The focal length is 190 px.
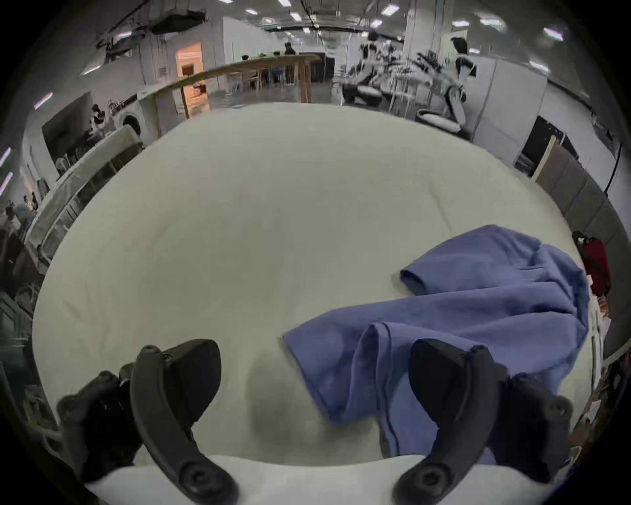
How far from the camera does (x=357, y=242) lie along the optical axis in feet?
0.584

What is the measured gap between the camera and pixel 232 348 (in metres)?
0.117

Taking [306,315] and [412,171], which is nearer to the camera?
[306,315]

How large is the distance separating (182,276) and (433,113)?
2.692m

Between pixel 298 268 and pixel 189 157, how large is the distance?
37.5 centimetres

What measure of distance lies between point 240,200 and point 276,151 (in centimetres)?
14.8

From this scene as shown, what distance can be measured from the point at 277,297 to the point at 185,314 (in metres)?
0.083

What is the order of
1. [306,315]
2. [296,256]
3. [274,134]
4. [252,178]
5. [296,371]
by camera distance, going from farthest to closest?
[274,134]
[252,178]
[296,256]
[306,315]
[296,371]

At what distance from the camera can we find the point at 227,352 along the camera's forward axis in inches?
4.50

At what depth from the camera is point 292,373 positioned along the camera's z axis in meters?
0.109

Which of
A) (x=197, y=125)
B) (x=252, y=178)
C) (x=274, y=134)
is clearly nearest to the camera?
(x=252, y=178)

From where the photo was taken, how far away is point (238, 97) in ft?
12.077

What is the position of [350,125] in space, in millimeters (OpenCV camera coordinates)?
(94, -346, 426)

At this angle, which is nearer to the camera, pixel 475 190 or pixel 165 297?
pixel 165 297

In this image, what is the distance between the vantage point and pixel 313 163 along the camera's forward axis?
0.898ft

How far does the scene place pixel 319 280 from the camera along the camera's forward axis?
152mm

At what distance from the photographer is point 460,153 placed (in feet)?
1.366

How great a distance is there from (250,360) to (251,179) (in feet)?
0.747

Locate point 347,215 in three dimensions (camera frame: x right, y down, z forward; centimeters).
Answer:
(3.5, -4.1, 20.1)

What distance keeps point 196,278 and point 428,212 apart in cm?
27.5

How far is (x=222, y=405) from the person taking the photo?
9.0 cm

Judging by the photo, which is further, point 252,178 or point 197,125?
point 197,125

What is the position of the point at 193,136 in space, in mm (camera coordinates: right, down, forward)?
(-370, -351, 415)
